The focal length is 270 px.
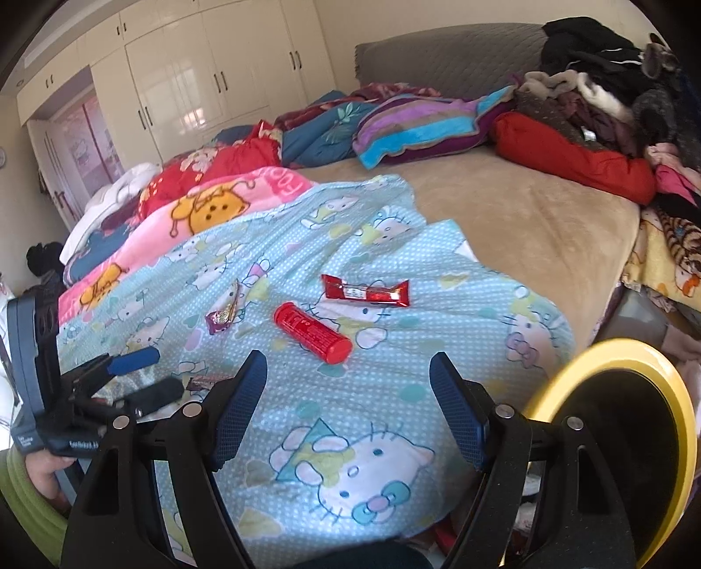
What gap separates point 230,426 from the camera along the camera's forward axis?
7.6 centimetres

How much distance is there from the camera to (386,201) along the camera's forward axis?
0.492 meters

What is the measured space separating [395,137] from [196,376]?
2.190ft

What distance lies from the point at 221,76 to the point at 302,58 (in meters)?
0.882

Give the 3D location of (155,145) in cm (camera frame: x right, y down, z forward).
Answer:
(-182.6, -135.1, 178.0)

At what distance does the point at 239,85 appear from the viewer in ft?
6.274

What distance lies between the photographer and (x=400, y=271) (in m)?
0.323

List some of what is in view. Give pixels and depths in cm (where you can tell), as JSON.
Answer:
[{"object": "red wrapper", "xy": [366, 291], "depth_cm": 29.7}, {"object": "red tube", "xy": [313, 333], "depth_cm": 25.6}, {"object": "yellow-rimmed bin", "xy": [614, 420]}, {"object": "purple wrapper", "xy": [226, 313], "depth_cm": 32.1}]

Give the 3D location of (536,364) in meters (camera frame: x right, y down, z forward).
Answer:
(0.186, 0.076, 0.210)

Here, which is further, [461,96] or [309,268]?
[461,96]

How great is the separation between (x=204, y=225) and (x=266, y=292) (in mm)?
337

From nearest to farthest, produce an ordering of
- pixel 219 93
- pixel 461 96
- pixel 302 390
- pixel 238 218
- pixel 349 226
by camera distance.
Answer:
pixel 302 390 < pixel 349 226 < pixel 238 218 < pixel 461 96 < pixel 219 93

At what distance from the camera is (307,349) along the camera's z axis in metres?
0.275

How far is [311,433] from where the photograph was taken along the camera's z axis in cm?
20.3

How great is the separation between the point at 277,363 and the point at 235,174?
66.7cm

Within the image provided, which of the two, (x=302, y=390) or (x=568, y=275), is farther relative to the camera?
(x=568, y=275)

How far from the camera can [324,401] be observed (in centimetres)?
22.3

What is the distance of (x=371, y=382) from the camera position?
0.234 m
